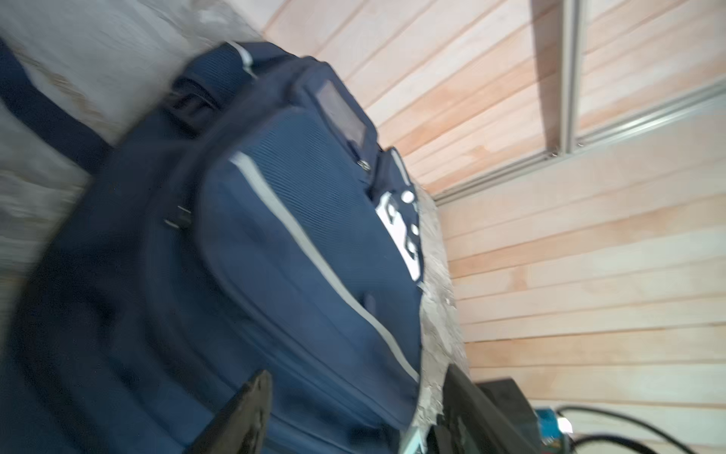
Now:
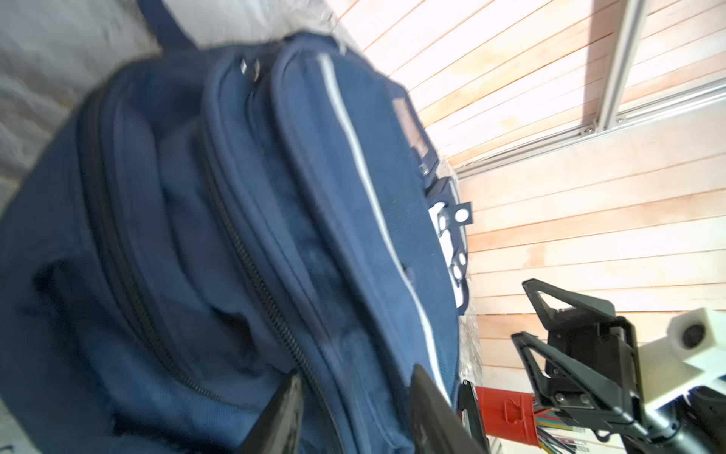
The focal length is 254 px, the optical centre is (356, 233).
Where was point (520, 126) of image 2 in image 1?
[488, 154]
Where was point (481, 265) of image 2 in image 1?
[467, 290]
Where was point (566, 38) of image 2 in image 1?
[516, 76]
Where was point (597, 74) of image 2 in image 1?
[551, 105]
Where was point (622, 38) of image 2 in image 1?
[565, 74]
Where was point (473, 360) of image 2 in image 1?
hidden
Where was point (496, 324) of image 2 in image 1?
[485, 351]
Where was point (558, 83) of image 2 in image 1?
[517, 114]
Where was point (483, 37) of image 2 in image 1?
[439, 78]
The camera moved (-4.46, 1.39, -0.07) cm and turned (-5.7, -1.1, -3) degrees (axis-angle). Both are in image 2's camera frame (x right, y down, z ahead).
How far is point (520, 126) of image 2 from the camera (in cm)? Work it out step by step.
Match in image 1: (488, 154)
Lens distortion: small
With the camera's turn undone = (488, 154) rotated by (5.7, 1.1, 3) degrees = (504, 132)
Shift in x = 504 - 520 = -16 px
Pixels from centre = 504 - 356 = 148 px
Depth = (focal length * move right - pixels from centre * move ahead) / shift = (254 * (-4.46) - 148 * (-0.07)) / (-16) = (-1132.84 - (-10.36)) / (-16) = -1122.48 / (-16) = 70.2 cm
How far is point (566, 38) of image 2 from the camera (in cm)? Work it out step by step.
Match in image 1: (516, 76)
Lens distortion: small, but non-square pixels can throw off triangulation
Depth: about 48.7 cm
